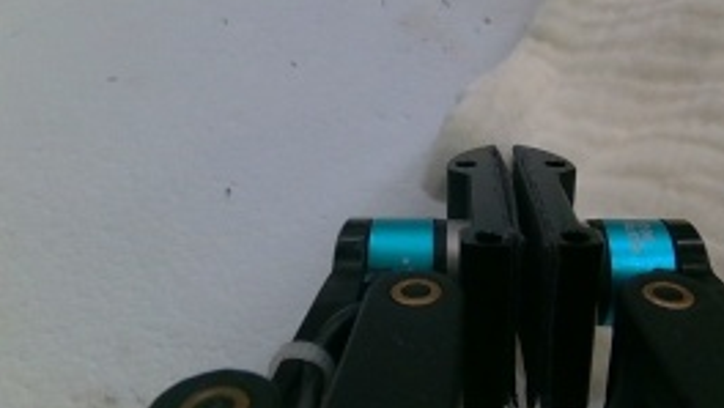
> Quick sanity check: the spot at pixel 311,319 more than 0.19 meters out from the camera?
no
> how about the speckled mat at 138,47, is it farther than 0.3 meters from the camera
no
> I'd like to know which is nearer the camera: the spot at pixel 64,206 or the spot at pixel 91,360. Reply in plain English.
From the camera's viewpoint, the closer of the spot at pixel 64,206 and the spot at pixel 91,360 is the spot at pixel 91,360.
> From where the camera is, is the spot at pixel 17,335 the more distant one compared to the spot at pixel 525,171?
yes
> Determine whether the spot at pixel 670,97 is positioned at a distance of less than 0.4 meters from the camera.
yes
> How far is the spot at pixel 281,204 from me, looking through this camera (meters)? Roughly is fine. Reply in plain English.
In camera coordinates, the spot at pixel 281,204 has a depth of 0.16 meters.
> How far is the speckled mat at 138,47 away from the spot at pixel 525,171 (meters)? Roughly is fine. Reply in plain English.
Straight-line distance, the speckled mat at 138,47 to the spot at pixel 525,171: 0.14 meters.
